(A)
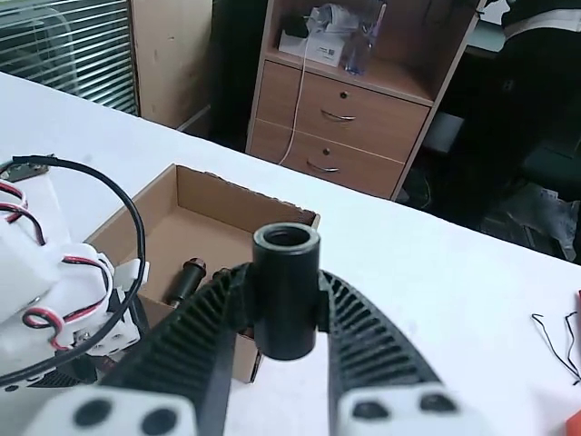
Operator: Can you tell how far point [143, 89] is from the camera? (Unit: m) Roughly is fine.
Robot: Looks like 1.6 meters.
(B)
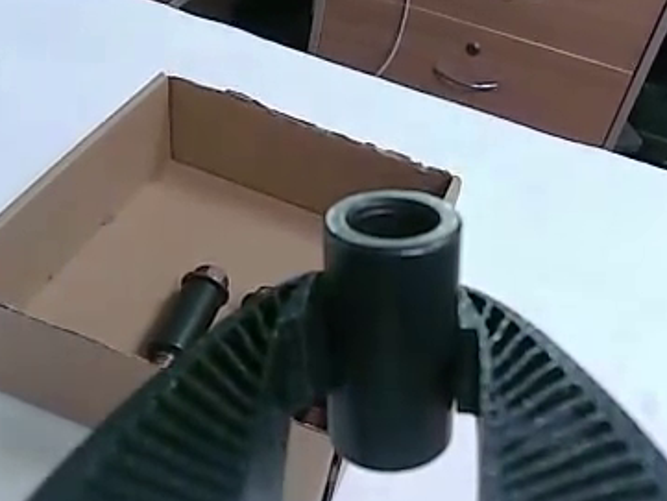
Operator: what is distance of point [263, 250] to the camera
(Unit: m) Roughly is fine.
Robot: Estimated at 0.4 meters.
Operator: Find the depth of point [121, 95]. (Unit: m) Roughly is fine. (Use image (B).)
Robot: Approximately 0.5 meters.
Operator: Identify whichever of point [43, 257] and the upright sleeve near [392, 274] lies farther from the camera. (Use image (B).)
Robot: I think point [43, 257].
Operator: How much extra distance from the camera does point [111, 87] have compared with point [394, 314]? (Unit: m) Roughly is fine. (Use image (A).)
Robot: Close to 1.0 meters.
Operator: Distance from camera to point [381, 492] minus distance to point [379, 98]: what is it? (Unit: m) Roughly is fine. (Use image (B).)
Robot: I'd say -0.2 meters.
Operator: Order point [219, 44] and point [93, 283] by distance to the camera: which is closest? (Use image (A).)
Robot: point [93, 283]
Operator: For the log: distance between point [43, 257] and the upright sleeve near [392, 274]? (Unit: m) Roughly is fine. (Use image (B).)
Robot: About 0.3 meters, straight-line.
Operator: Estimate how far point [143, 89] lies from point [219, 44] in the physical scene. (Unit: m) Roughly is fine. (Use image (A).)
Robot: Straight line: 0.7 meters.
